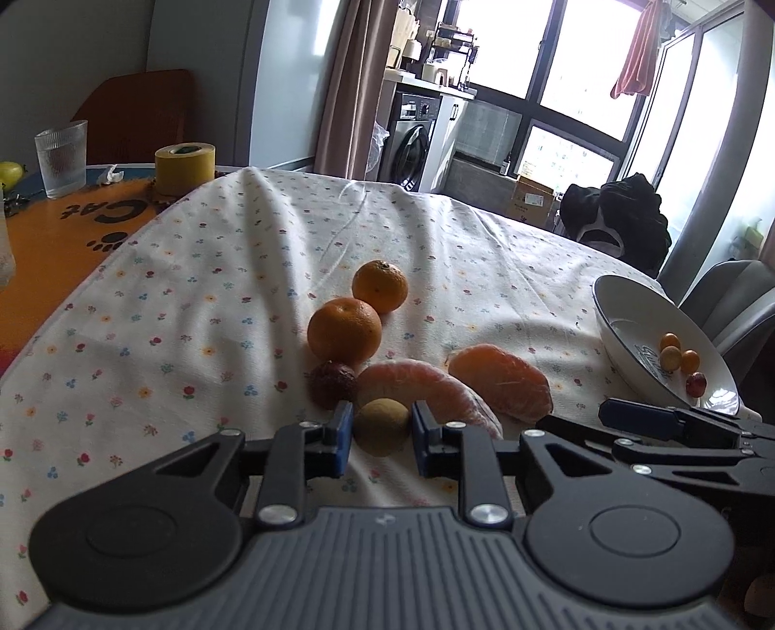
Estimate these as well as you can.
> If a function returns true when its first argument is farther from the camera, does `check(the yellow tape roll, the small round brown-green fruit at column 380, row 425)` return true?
yes
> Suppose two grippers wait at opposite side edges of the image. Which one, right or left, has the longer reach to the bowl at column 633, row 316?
left
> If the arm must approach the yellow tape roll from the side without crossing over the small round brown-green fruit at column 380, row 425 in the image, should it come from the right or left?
left
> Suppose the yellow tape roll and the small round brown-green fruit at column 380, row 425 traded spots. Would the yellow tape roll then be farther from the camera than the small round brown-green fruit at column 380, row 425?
no
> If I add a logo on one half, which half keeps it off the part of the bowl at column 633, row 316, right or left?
left
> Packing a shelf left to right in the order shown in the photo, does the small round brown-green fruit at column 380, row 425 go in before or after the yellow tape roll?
after
